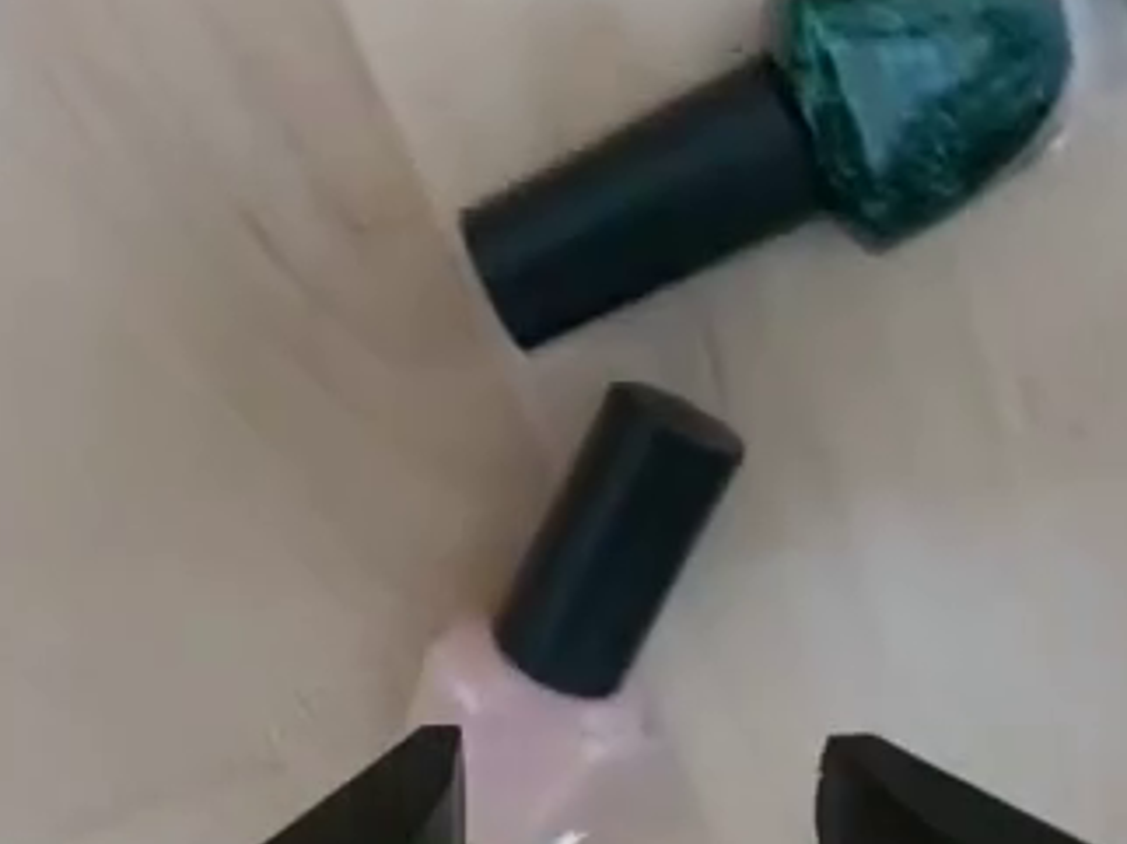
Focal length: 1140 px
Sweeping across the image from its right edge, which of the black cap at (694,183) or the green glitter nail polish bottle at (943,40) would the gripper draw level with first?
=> the green glitter nail polish bottle
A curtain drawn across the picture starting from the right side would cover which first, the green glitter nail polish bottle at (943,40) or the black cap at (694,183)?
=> the green glitter nail polish bottle
